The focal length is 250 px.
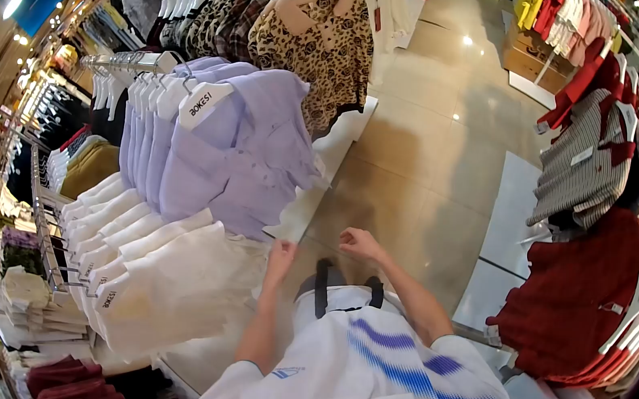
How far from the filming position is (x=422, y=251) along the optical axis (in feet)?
4.672

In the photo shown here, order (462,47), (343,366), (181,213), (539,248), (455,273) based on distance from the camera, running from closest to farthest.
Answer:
(343,366)
(181,213)
(539,248)
(455,273)
(462,47)

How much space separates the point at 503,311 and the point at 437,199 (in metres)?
0.944

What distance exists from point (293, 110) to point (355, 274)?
1.166m

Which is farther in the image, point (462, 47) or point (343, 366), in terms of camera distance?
point (462, 47)

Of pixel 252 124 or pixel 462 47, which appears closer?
pixel 252 124

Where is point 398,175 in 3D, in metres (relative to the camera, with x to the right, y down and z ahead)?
(0.542, -0.164, 1.643)

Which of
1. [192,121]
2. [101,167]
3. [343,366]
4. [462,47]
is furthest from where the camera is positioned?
[462,47]

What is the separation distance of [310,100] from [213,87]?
0.483 metres

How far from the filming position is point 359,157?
1.702 m

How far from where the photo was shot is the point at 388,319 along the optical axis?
409 mm

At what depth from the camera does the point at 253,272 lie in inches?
30.37

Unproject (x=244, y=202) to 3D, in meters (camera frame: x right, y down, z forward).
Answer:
(-0.203, 0.009, 0.648)

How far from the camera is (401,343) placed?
1.050 ft

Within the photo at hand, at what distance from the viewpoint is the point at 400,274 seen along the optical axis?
50.5 cm

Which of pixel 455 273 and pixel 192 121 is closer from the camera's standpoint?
pixel 192 121

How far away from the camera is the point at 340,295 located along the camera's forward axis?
0.590 metres

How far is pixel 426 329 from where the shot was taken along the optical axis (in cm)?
41.3

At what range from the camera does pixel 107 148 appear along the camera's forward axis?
1.748ft

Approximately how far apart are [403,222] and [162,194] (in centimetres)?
138.6

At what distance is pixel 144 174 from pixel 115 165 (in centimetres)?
26.5

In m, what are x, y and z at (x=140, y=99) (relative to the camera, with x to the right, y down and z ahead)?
(-0.392, -0.214, 0.406)

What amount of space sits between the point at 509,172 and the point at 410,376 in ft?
5.847
